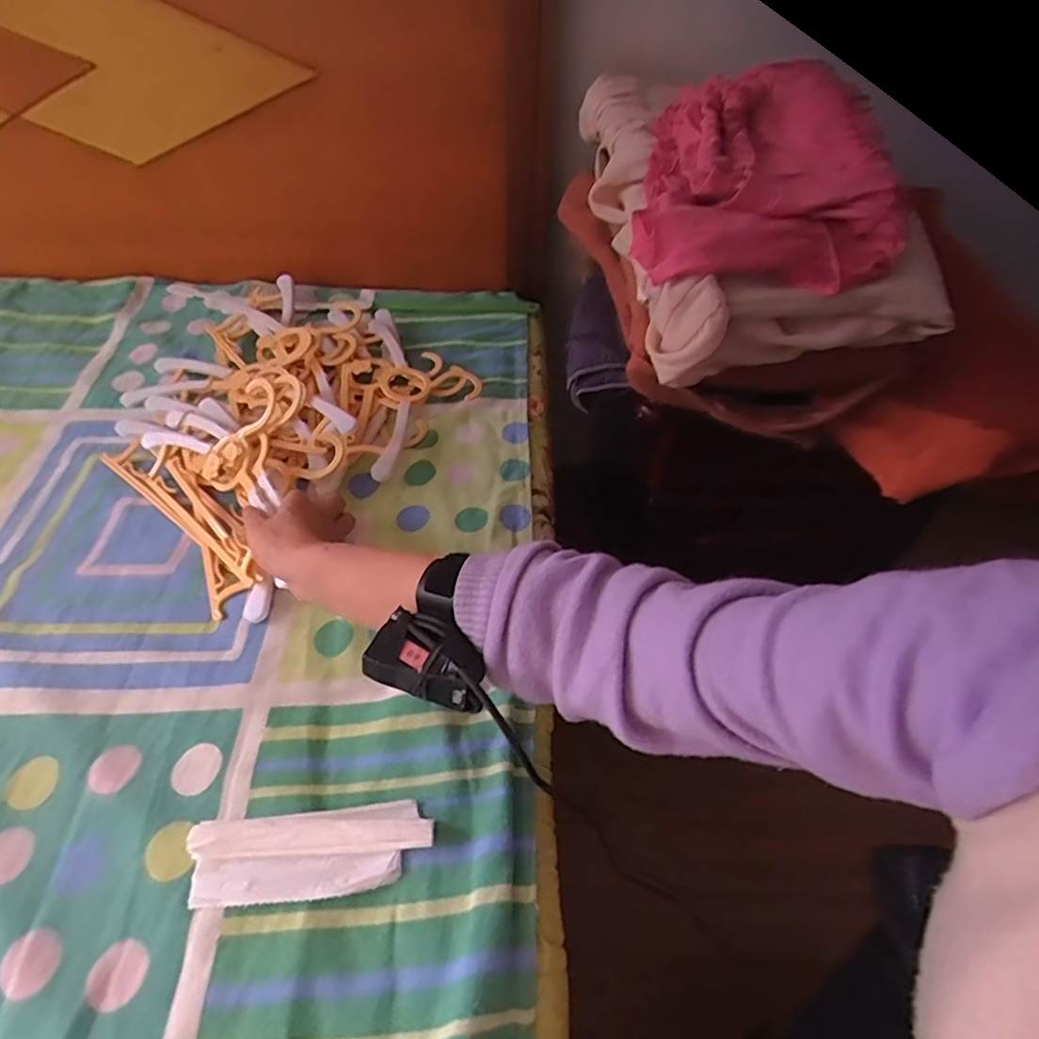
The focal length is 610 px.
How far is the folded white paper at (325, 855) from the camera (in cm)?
41.3
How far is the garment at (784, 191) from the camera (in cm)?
47.7
